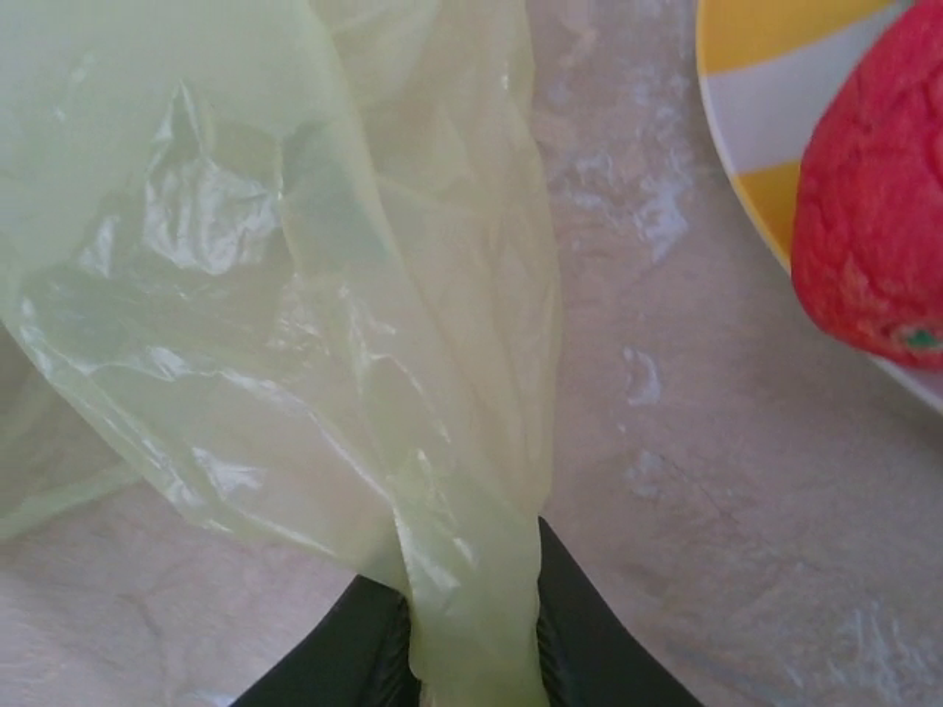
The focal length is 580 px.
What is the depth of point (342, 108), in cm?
17.6
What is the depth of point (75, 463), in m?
0.176
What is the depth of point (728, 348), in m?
0.136
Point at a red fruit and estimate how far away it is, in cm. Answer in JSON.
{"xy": [870, 209], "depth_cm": 8.7}
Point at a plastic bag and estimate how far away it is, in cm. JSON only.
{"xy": [280, 257], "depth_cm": 17.7}
